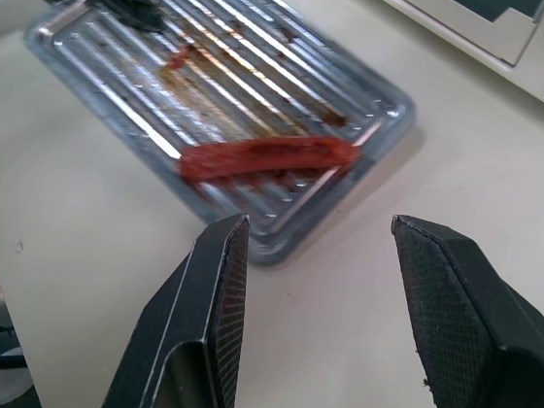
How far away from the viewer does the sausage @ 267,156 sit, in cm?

22.8 cm

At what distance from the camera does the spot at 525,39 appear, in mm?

212 mm

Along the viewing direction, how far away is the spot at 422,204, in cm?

22.3 cm

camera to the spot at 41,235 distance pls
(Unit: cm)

22.0 cm

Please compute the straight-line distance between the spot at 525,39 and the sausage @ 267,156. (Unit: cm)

15.8 cm

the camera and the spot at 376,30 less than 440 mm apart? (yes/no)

Yes

